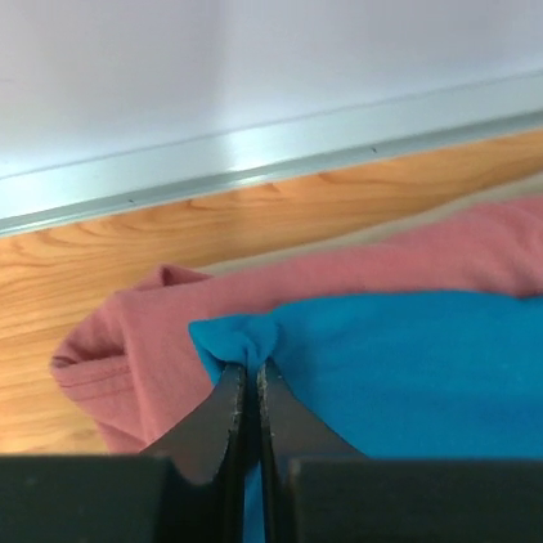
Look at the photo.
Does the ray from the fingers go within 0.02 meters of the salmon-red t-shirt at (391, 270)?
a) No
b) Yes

a

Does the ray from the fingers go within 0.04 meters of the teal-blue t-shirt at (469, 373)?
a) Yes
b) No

b

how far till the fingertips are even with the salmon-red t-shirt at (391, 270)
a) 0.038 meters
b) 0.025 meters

a

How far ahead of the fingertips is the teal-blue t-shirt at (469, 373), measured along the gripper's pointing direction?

0.005 meters

